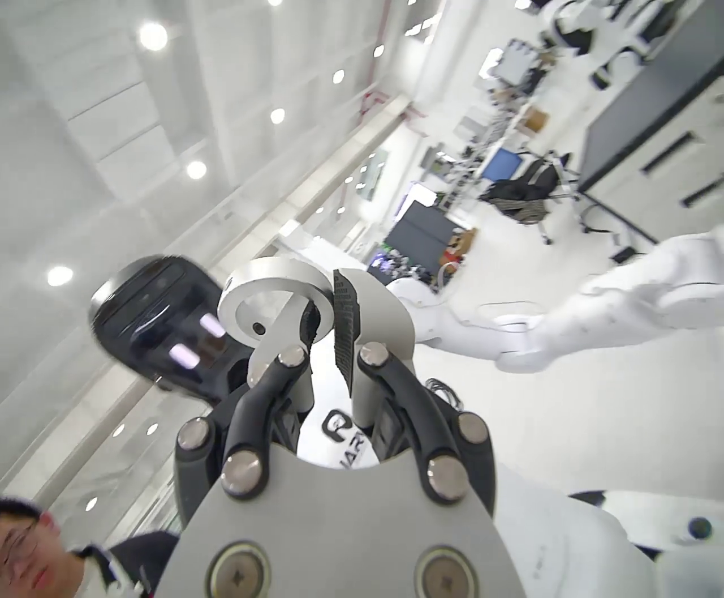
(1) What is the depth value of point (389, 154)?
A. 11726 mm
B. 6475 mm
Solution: B. 6475 mm
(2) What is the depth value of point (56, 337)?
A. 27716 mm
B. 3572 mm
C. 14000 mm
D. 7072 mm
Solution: B. 3572 mm
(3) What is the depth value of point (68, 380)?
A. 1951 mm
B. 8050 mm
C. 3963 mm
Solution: C. 3963 mm
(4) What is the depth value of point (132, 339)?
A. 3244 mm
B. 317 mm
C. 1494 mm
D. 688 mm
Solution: B. 317 mm
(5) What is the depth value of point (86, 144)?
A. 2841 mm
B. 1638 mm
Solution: A. 2841 mm
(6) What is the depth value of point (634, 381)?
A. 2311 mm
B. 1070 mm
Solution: B. 1070 mm
